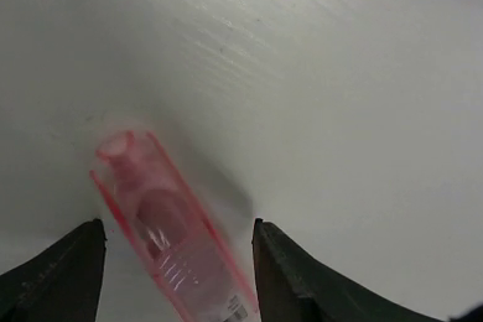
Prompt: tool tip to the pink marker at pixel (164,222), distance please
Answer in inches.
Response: 0.5 in.

